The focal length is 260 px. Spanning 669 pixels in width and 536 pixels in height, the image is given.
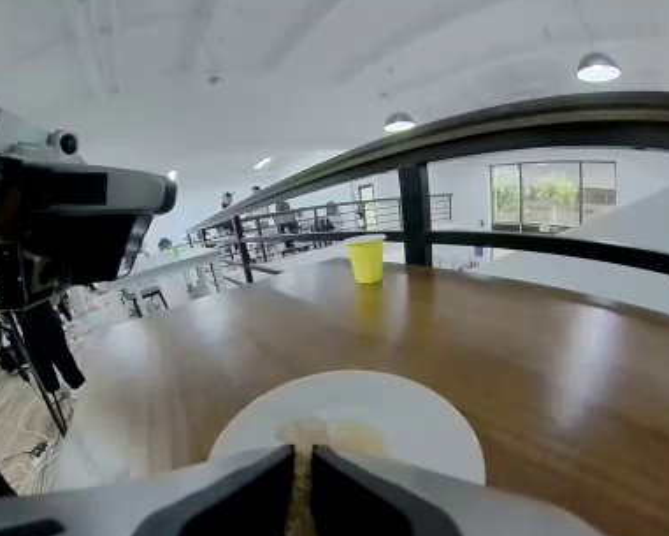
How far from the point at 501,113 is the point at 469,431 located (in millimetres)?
501

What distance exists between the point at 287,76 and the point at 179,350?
5245 millimetres

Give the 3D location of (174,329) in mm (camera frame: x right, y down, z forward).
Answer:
(-265, 95, 381)

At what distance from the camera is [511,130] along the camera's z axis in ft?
1.317

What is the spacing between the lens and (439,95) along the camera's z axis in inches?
194.12

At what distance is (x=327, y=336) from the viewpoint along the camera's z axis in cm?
29.5

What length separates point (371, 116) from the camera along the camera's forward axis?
17.131 ft

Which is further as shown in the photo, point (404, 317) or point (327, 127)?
point (327, 127)

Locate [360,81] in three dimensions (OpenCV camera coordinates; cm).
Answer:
(55.7, -358.4, 473.8)

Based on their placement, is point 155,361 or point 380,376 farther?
point 155,361

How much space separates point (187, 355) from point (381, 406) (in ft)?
0.809

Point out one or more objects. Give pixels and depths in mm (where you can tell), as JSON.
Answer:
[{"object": "tripod", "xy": [50, 343]}, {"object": "plate", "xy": [404, 406], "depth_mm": 158}, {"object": "cup", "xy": [366, 260], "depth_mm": 470}]

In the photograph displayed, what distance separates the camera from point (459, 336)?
0.840 ft

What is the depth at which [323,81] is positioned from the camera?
451.2cm

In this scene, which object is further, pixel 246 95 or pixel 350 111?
pixel 350 111

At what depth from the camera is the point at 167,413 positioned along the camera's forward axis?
0.177 metres

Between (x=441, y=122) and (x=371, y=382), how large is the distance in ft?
1.733

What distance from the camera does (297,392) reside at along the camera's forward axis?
0.181 m
